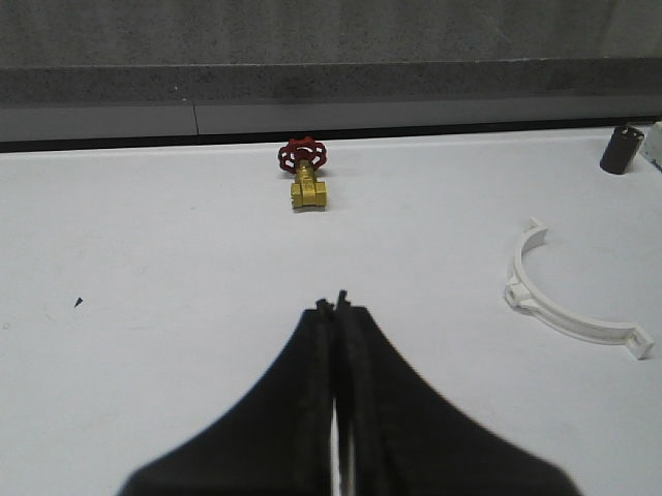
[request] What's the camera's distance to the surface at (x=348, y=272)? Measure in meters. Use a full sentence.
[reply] Along the camera's viewing axis, the surface at (x=348, y=272) is 0.448 m out.
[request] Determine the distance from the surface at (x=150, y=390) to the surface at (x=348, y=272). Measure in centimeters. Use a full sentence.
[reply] The 3D distance between the surface at (x=150, y=390) and the surface at (x=348, y=272) comes to 18.4 cm.
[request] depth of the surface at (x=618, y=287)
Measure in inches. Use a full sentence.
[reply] The surface at (x=618, y=287) sits 17.5 in from the camera.
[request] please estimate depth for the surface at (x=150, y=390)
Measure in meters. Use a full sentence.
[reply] Relative to the camera, the surface at (x=150, y=390) sits at a depth of 0.353 m.
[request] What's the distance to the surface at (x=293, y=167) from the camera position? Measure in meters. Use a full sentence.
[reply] The depth of the surface at (x=293, y=167) is 0.545 m.
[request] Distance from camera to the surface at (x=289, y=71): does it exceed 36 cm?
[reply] yes
